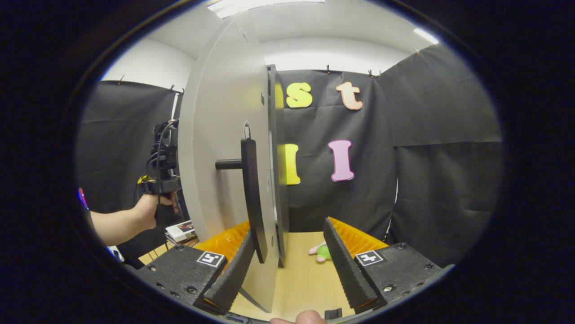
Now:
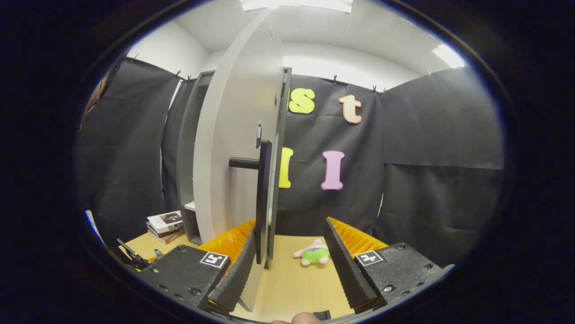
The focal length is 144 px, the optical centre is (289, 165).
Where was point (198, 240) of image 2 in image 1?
hidden
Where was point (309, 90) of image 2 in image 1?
[304, 84]
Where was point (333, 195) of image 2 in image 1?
[345, 185]
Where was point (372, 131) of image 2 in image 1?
[375, 115]
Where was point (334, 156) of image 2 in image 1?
[340, 146]
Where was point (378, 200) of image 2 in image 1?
[394, 186]
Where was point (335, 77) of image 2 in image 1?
[328, 67]
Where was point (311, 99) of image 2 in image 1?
[308, 92]
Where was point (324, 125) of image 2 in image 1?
[325, 116]
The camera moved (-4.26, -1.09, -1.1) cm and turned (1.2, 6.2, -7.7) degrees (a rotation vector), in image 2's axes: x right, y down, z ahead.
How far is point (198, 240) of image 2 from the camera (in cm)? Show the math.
Same point in image 1: hidden, so can't triangulate
Estimated depth ≈ 35.4 cm
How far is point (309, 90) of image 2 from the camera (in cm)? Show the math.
Same point in image 1: (304, 84)
Lens distortion: too large to triangulate
Estimated depth ≈ 79.3 cm
